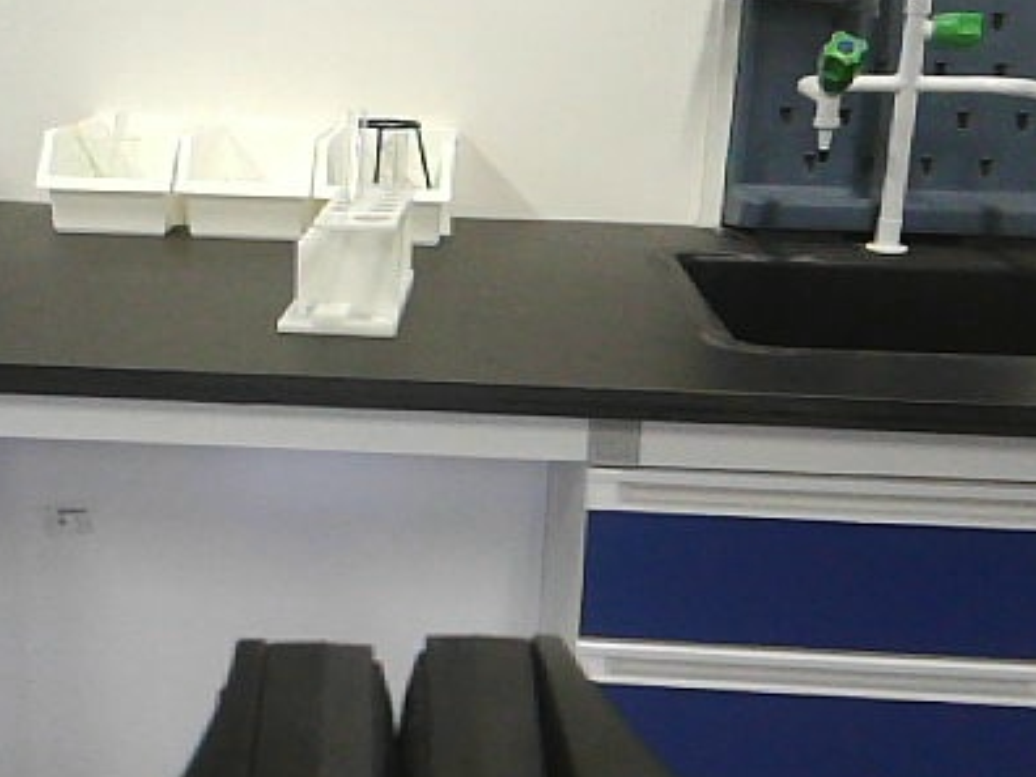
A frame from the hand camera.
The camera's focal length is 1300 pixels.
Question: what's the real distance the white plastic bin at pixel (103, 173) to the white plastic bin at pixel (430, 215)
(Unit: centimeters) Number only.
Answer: 40.2

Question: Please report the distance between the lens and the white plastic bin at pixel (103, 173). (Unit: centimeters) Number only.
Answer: 154.6

